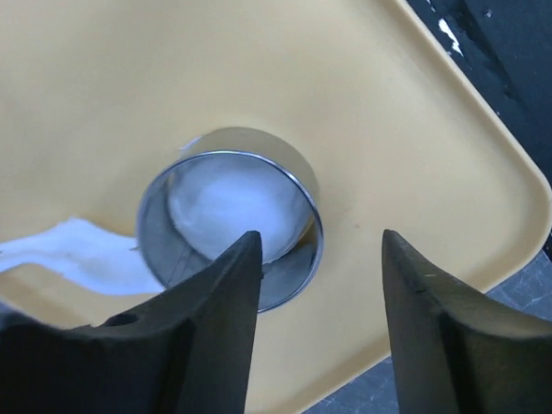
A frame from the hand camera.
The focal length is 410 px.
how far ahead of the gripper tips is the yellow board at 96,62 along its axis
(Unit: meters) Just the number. 0.058
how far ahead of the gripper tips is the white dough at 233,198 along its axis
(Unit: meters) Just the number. 0.026
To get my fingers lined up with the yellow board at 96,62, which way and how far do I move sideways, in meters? left 0.088
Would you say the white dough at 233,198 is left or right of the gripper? left
